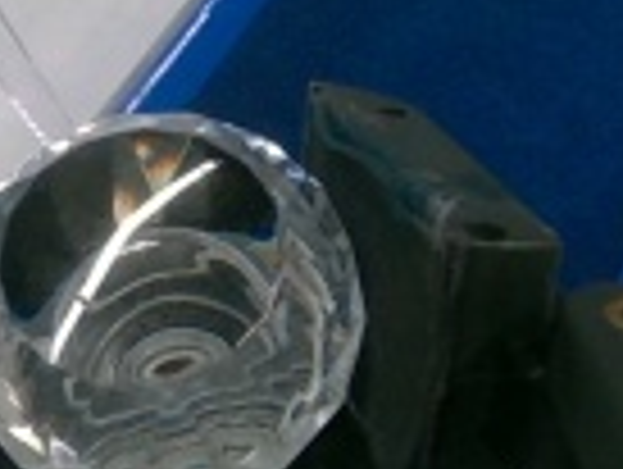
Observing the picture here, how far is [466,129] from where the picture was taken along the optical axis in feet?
0.52

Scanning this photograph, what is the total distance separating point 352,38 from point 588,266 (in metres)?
0.05

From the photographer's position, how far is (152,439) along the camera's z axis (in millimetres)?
84

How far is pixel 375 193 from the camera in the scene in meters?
0.10

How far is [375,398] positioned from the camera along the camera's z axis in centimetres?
10.2

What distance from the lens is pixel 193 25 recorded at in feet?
0.53

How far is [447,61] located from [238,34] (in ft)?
0.11

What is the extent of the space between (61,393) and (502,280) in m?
0.04

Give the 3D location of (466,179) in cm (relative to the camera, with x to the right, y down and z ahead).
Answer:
(1.3, -0.5, 9.5)

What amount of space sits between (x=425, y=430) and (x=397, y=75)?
81 mm

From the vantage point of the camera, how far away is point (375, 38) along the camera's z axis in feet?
0.54

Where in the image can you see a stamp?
(161, 348)

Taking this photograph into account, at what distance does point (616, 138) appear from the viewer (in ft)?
0.52

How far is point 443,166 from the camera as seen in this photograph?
98 millimetres

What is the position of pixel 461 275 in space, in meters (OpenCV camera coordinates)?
(0.012, 0.003, 0.085)
